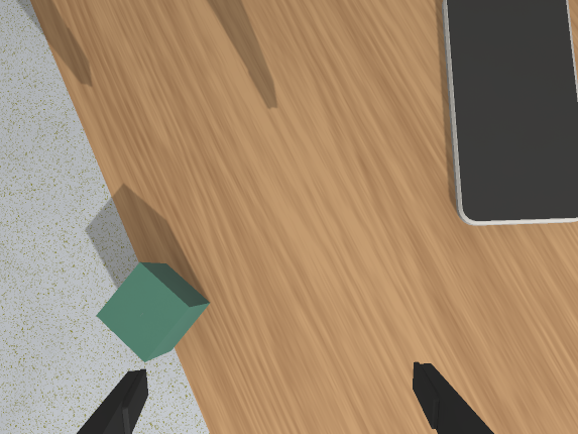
**The point at <348, 414> — depth?**
roughly 28.0 cm

**I want to know how far the phone at <514, 104> is from the camera.**
roughly 28.1 cm

**Please tell me the depth of the point at <307, 192> as seen from the camera.**
roughly 29.9 cm

**Need depth of the block at <152, 310> from the camera.**
roughly 26.2 cm

**Can you measure the phone at <514, 104> to the block at <152, 310>?**
roughly 24.7 cm

**What's the range from the camera to the point at <4, 228>?**
roughly 32.5 cm

**What's the distance from my viewpoint to the point at <540, 253>?**
roughly 27.7 cm

**If I'm looking through this camera, how far away is the point at <42, 429>?**
roughly 30.4 cm

